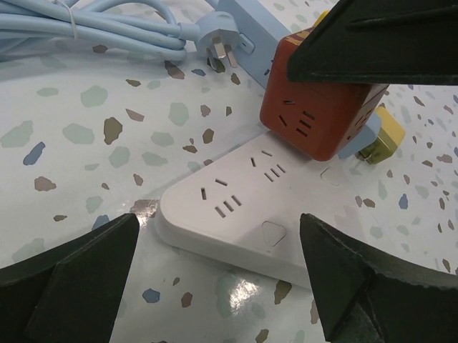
Measured from the camera, what are the coordinates of the metal prong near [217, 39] along x right, y down, z forward? Please use m. -0.012, -0.102, 0.210
Please state where the white triangular power strip is relative to the camera as three numbers (x, y, z) in m, using axes x right, y down, z forward. 0.000, 0.023, 0.161
